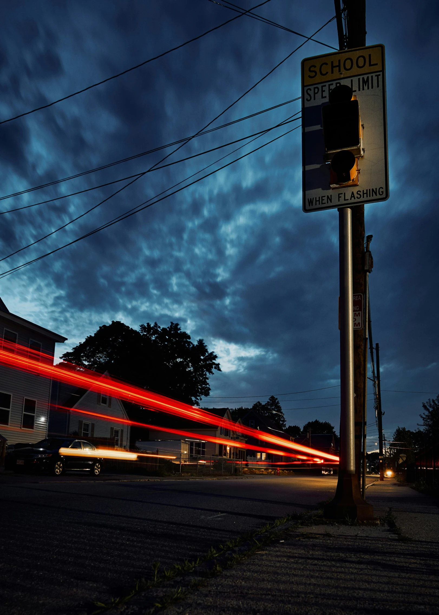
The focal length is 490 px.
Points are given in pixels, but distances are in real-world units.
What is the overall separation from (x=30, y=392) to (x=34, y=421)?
5.68ft

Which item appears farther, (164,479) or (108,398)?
(108,398)

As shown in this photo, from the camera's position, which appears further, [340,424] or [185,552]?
[340,424]

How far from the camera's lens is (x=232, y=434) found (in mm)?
60969

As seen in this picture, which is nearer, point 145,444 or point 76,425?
point 76,425

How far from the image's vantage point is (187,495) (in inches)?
423

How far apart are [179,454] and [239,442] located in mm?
17861

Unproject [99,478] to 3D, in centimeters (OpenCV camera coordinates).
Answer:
(-447, 637, 1814)

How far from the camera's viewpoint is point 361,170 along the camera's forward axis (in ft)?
20.4

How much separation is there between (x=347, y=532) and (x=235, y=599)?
2.77m

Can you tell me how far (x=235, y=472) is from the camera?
37125 millimetres

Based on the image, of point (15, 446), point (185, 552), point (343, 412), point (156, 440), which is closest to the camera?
point (185, 552)

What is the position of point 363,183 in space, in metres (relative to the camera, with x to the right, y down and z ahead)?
(1.83, -1.58, 6.19)

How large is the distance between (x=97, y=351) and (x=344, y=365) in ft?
199

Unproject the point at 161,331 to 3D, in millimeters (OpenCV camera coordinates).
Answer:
(-8383, 3534, 70562)

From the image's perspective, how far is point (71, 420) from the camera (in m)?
34.3

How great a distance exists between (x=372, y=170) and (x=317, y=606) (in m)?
5.06

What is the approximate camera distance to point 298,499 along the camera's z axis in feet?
35.5

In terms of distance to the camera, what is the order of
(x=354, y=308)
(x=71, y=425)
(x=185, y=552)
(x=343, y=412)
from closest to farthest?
(x=185, y=552) → (x=343, y=412) → (x=354, y=308) → (x=71, y=425)

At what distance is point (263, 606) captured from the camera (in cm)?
270

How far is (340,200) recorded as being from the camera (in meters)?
6.25

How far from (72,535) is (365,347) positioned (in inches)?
191

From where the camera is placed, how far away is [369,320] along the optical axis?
18.2 m
